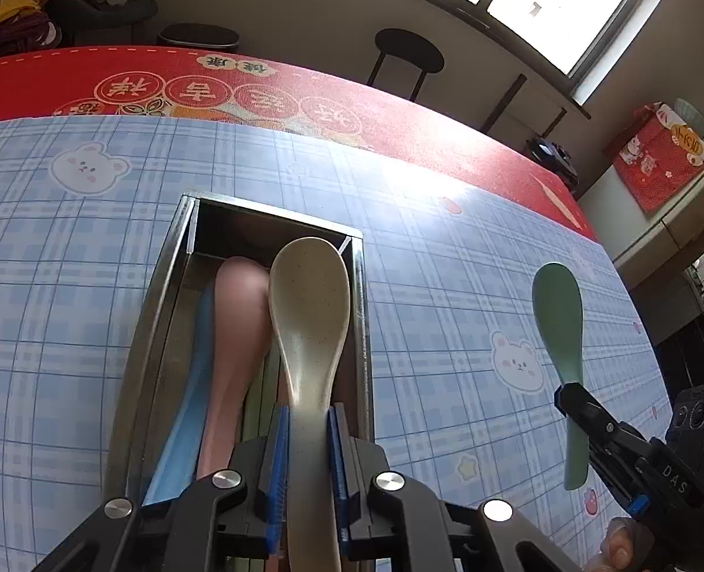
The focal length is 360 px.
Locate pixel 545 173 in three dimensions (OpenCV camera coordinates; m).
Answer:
(0.424, -0.249, 0.664)

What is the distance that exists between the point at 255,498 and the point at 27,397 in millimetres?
128

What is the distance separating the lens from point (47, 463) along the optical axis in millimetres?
95

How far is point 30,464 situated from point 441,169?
0.444 metres

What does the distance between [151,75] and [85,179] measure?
191 mm

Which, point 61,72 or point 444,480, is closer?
point 444,480

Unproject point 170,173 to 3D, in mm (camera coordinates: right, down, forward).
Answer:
(-123, -82, 217)

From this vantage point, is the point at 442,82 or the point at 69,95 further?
the point at 442,82

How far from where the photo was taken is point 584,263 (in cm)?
47.3

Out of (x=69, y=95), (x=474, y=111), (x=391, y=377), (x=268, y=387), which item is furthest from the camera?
(x=474, y=111)

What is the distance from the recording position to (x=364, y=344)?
0.153m

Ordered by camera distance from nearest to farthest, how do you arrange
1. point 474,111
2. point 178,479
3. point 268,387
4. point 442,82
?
point 178,479 → point 268,387 → point 442,82 → point 474,111

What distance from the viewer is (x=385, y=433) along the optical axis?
177 millimetres

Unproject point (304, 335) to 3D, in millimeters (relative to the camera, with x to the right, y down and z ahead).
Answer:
(-19, 20, 141)

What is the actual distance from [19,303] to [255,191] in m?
0.171

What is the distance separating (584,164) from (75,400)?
7.456 feet

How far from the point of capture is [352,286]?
172 mm

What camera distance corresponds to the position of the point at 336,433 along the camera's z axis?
10.4cm

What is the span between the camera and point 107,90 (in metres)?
0.250

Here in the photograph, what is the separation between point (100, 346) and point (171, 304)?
4.2cm

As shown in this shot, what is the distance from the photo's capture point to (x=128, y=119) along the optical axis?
23.3 cm

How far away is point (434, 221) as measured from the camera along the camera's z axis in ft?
1.046

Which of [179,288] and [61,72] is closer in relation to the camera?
[179,288]
